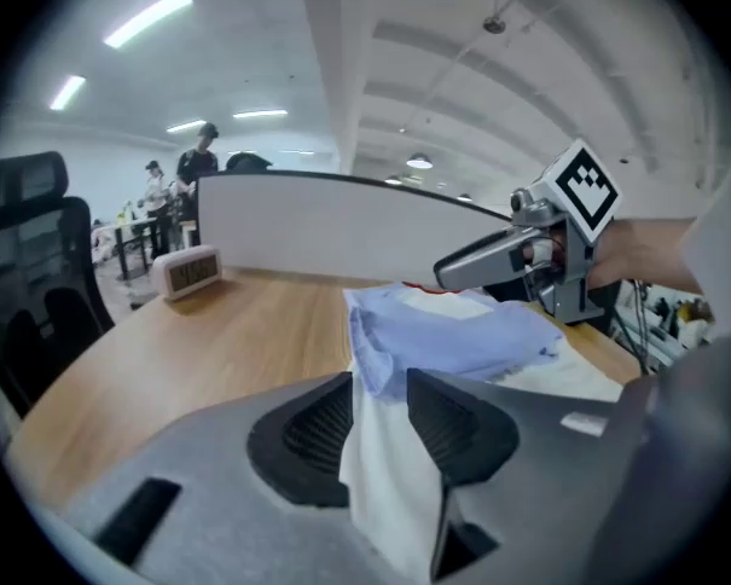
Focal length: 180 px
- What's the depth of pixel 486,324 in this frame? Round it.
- Estimated at 0.32 m.
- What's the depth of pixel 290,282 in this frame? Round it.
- Estimated at 0.41 m.
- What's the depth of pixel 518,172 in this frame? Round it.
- Estimated at 4.08 m.
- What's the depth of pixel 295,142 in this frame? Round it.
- Estimated at 3.63 m.
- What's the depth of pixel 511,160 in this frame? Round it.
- Estimated at 3.66 m.
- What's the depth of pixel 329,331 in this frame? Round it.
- Estimated at 0.27 m.
